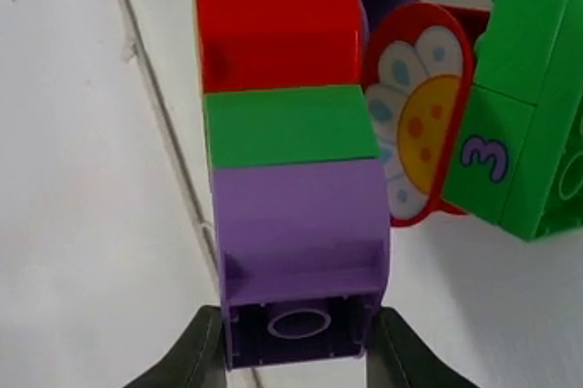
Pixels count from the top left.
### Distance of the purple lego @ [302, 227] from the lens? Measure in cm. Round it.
12 cm or so.

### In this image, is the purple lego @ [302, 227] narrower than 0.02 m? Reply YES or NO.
NO.

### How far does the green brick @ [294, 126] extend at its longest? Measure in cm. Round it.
Looks like 3 cm.

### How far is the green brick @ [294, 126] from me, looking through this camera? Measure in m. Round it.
Depth: 0.13 m.

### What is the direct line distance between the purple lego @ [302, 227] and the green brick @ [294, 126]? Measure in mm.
It comes to 21 mm.

